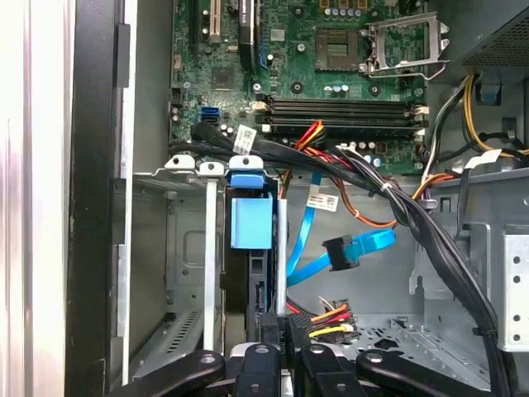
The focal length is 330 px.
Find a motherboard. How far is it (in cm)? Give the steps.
Pixel: (273, 66)
Opposite edges: (171, 87), (424, 87)
Size in the image = 424 - 171 = 253 px
Real size ≈ 24.3 cm
Distance = focal length · real size / size in the image = 330 · 24.3 / 253 = 31.7 cm
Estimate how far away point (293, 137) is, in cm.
30.9
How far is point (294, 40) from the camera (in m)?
0.314
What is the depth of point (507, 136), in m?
0.325
